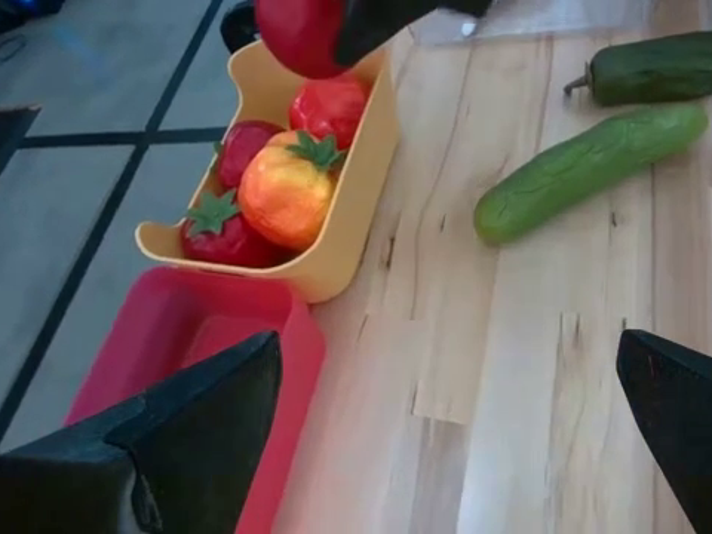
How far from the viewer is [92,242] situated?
1.825m

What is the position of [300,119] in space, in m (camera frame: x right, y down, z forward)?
(-0.041, -0.111, 0.370)

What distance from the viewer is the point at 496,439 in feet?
0.890

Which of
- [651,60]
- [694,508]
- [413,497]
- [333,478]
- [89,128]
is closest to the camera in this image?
[694,508]

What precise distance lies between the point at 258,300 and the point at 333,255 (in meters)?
0.062

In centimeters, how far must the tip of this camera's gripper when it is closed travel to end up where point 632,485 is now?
20.2

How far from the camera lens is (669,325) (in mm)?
264

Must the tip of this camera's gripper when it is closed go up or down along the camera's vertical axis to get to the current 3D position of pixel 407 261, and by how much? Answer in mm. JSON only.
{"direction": "up", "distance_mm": 24}

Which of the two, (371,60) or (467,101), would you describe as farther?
(467,101)

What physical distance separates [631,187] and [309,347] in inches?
9.56

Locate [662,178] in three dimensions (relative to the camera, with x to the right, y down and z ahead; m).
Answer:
(0.209, -0.061, 0.307)

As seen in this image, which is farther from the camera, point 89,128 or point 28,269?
point 89,128

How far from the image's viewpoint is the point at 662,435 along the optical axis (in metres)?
0.085

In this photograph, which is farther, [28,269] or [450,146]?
[28,269]

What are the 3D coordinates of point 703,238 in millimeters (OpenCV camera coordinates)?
(219, -18, 279)

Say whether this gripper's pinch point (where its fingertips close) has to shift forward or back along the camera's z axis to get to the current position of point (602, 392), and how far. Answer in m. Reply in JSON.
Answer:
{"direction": "forward", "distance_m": 0.154}

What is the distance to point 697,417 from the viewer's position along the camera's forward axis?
7.5 cm

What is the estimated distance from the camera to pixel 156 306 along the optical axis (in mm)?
348

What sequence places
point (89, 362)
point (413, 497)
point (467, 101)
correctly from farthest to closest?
1. point (89, 362)
2. point (467, 101)
3. point (413, 497)

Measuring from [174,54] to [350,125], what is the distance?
2.236 meters

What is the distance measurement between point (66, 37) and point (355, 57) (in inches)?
120.76

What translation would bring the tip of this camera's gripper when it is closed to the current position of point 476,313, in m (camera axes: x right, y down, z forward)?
(0.059, 0.011, 0.204)

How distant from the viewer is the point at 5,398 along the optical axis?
1.625 m

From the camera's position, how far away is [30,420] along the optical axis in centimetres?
154.6

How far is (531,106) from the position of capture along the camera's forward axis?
0.375 m

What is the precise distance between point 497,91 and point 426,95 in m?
0.062

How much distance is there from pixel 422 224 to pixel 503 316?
97 millimetres
